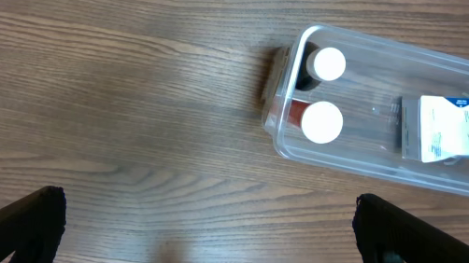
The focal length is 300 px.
What's the depth of the container at x=395, y=71 in this frame? Answer in a sentence. -> The z-distance from the camera to the container at x=395, y=71 is 39.8 centimeters.
Looking at the white cap at x=322, y=116, how wide is it? Answer in a sentence. -> For the white cap at x=322, y=116, the width is 3.4 centimeters.
How far off is the container at x=395, y=71 from the white cap at x=322, y=116? Answer in a sentence. -> The distance of the white cap at x=322, y=116 from the container at x=395, y=71 is about 22.2 centimeters.
What depth would a depth sensor at the camera report for the white cap at x=322, y=116? Answer in a sentence. -> Measured from the camera, the white cap at x=322, y=116 is 24.6 centimeters away.
